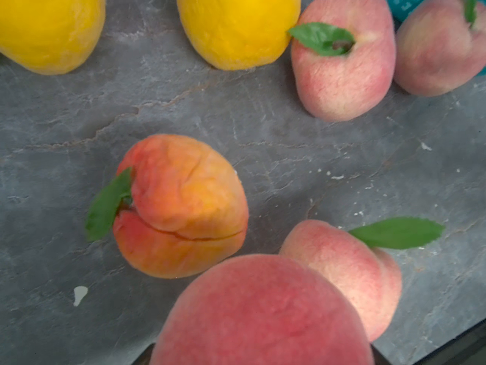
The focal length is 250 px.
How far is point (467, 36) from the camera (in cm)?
20.6
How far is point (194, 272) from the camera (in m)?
0.127
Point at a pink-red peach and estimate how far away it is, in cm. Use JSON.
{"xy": [257, 334], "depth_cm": 6.2}
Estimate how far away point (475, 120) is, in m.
0.314
